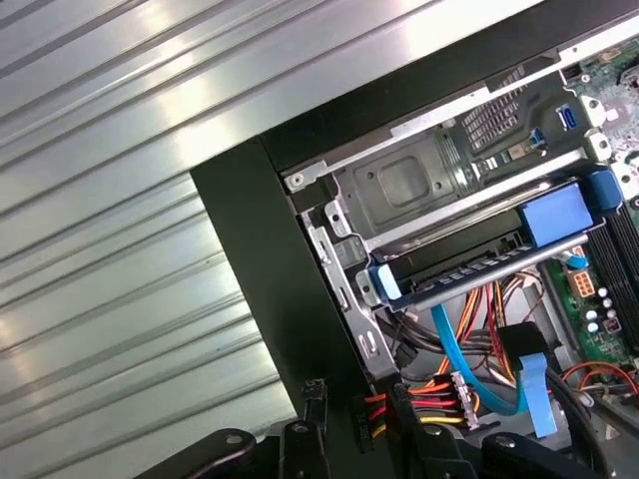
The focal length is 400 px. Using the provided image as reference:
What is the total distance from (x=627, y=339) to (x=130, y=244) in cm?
42.2

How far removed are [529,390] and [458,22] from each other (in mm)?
303

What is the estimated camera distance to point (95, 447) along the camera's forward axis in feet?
1.189

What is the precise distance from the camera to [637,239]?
0.301 meters

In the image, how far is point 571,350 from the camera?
1.049ft

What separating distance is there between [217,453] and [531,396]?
11.0 centimetres

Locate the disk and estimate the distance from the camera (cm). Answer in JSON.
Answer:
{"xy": [479, 267], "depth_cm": 18.7}

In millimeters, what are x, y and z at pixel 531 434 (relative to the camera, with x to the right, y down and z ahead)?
(150, 134, 275)

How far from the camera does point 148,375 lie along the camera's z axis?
0.357 meters

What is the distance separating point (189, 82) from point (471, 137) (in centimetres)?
24.1

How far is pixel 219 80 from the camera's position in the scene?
34.0 cm

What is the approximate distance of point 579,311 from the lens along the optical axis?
312mm

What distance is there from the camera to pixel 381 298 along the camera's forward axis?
18.3cm

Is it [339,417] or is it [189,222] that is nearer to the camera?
[339,417]

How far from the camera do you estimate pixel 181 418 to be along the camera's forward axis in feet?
1.168

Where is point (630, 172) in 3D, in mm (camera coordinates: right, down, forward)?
(242, -56, 303)

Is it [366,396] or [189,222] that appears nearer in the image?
[366,396]

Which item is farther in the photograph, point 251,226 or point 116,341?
point 116,341
